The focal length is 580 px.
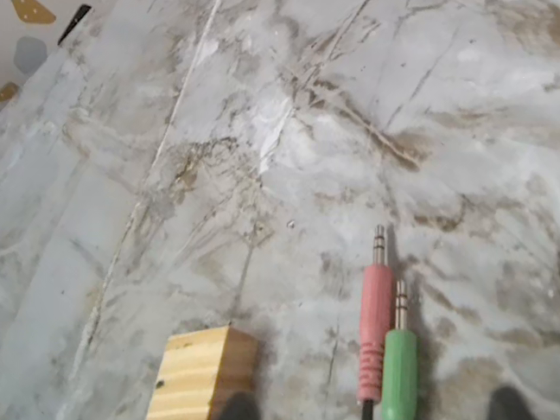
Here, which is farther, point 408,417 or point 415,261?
point 415,261

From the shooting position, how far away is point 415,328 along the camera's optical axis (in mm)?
163

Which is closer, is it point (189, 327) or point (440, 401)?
point (440, 401)

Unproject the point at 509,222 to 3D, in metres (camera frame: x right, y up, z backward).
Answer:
(0.062, -0.003, -0.153)

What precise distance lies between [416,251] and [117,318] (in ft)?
0.492

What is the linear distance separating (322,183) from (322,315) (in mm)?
46

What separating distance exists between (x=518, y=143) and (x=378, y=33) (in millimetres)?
89

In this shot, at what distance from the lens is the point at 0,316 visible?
36.4 cm

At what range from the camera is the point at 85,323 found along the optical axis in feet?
0.958

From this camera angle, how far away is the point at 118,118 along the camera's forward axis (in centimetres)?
38.0

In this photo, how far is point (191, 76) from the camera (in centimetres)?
33.3

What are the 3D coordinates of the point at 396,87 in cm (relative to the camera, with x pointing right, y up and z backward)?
(4.3, 4.2, -20.7)

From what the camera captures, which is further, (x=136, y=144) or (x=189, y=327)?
(x=136, y=144)

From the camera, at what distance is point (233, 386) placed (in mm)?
196

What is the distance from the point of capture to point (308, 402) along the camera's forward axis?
0.180 m

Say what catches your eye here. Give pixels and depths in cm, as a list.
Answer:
- wooden block (198, 384): 19.7 cm
- pink plug (375, 321): 16.4 cm

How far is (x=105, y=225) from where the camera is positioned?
0.324m

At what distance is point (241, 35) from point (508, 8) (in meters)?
0.167
